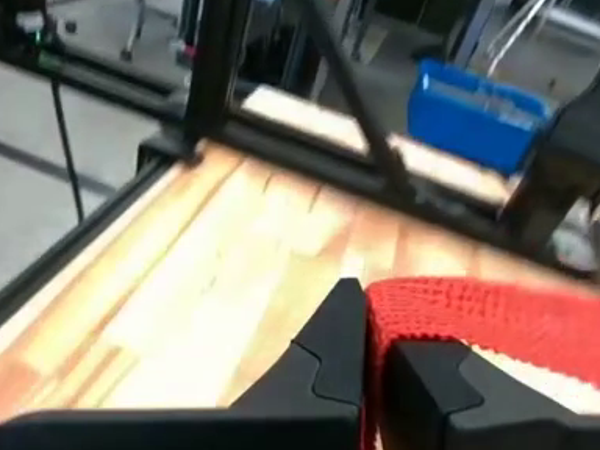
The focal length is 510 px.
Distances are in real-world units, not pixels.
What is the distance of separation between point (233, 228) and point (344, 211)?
0.124m

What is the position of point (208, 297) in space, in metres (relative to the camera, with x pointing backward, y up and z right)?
(-0.375, -0.053, -0.067)

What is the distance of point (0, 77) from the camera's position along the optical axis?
6.952 ft

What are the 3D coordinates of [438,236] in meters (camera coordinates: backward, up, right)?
(-0.520, -0.012, 0.144)

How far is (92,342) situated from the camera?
1.052ft

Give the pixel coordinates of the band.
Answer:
[550, 330]

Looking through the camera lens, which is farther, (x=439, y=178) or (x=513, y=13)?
(x=513, y=13)

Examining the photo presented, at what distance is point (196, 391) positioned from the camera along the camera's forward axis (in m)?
0.312

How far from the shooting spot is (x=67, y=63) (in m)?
0.574

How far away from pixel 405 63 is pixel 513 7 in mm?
1625

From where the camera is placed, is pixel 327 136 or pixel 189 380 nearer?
pixel 189 380

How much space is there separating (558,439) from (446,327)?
48 mm

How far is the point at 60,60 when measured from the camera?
575 millimetres

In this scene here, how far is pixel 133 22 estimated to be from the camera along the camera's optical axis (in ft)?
9.453

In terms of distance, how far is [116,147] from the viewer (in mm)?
1921

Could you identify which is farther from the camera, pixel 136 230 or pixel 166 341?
pixel 136 230

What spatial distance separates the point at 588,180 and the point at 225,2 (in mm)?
366

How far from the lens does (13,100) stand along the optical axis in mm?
2014
